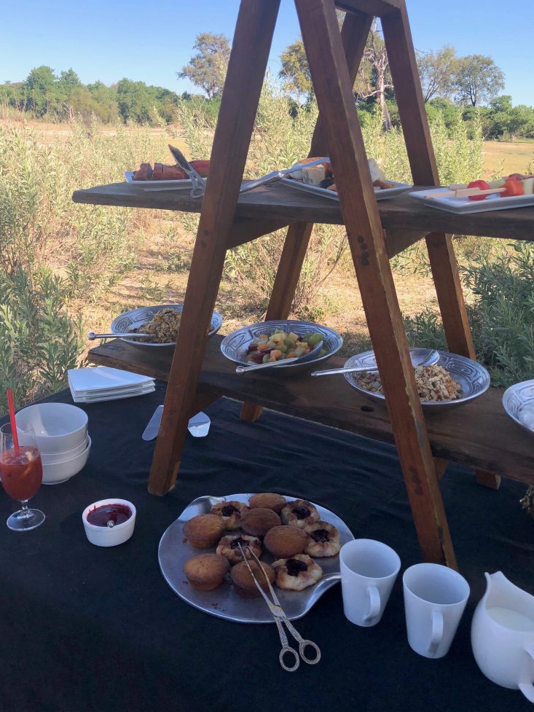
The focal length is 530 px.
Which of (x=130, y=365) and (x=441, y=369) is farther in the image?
(x=130, y=365)

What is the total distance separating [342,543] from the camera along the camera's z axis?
113 cm

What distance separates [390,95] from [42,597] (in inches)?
522

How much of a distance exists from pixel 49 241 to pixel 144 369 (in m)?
3.61

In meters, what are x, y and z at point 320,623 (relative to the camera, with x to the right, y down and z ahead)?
(0.09, 0.47, 0.95)

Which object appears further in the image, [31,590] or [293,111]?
[293,111]

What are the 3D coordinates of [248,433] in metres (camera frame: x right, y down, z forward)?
(-0.06, 0.24, 1.63)

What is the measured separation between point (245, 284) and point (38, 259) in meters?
1.75

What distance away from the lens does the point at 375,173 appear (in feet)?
3.66

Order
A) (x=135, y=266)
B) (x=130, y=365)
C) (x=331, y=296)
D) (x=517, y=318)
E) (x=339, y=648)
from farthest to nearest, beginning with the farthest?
(x=135, y=266) > (x=331, y=296) > (x=517, y=318) > (x=130, y=365) > (x=339, y=648)

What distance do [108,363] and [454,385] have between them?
89cm

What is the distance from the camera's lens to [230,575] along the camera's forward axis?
1.04 metres

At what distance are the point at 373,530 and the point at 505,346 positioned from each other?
6.52 feet

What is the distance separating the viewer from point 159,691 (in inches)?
34.6

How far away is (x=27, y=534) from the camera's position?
1182 millimetres

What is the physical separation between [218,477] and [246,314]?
349cm

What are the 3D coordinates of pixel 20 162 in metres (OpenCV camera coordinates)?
(-1.82, -1.43, 3.95)

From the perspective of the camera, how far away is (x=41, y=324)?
2.76 meters

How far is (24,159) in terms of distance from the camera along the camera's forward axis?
3.84 m

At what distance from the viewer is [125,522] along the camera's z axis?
3.72 feet

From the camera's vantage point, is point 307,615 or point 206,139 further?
point 206,139

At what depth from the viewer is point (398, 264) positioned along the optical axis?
546cm

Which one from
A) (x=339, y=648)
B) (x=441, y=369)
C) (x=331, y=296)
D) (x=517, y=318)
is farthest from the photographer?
(x=331, y=296)
